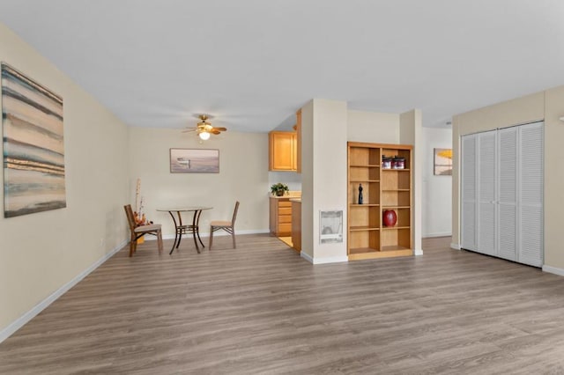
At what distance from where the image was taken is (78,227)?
3.65 metres

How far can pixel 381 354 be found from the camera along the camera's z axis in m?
2.05

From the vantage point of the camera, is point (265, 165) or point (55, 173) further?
point (265, 165)

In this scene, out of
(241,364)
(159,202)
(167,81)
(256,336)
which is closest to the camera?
(241,364)

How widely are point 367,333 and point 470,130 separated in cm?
456

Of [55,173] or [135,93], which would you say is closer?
[55,173]

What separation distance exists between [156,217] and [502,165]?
6.87m

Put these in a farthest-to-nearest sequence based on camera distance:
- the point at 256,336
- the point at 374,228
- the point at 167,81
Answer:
1. the point at 374,228
2. the point at 167,81
3. the point at 256,336

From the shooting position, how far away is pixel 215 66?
3.20m

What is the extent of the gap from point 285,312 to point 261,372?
0.90 m

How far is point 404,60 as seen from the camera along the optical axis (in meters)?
3.07

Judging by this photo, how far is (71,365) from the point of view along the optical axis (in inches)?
75.9

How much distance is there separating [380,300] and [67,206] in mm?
3724

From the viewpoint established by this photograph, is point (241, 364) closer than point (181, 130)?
Yes

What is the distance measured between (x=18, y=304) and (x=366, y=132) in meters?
5.13

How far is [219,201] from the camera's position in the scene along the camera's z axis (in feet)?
22.7

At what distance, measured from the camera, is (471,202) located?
5.19 m

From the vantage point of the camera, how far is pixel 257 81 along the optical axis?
3639 mm

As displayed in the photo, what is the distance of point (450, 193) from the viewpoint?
273 inches

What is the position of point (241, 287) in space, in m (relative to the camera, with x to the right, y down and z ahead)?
(-0.50, 1.21, 3.42)

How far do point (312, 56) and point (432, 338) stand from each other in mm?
2823

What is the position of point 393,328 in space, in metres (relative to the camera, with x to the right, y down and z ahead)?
(0.95, 1.21, 2.41)

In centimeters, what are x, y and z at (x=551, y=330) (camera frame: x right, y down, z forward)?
(227, 121, 238)
